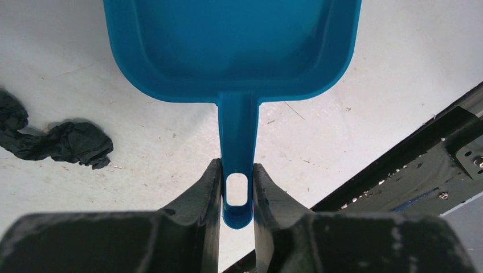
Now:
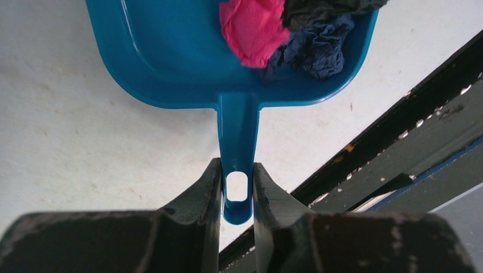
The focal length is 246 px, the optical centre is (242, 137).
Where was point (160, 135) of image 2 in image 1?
hidden
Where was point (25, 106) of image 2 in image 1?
[84, 185]
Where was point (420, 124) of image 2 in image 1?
[355, 200]
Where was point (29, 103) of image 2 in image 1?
[88, 183]
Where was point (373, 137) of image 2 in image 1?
[324, 206]
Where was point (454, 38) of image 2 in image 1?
[370, 155]
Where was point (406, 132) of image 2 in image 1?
[345, 205]
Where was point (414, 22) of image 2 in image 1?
[345, 147]
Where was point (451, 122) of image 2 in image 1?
[375, 199]
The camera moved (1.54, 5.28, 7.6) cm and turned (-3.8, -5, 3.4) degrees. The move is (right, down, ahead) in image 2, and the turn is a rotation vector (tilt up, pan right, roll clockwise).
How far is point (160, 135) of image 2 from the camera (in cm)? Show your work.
Same point in image 1: hidden, so can't triangulate
Depth by eye ≈ 16.8 cm
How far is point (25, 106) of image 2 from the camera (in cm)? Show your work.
Same point in image 1: (84, 185)
Lens distortion: small
Without the rotation = (84, 185) rotated by (3.8, 5, -3.4) degrees = (117, 174)
Disparity in x = 117 - 25 = 92 px
Pixels from centre = 117 - 242 = -125 px
Depth = (focal length * move right - pixels from centre * move ahead) / disparity = (246 * 1.54 - (-125) * 7.6) / 92 = (378.84 - (-950)) / 92 = 1328.84 / 92 = 14.4 cm
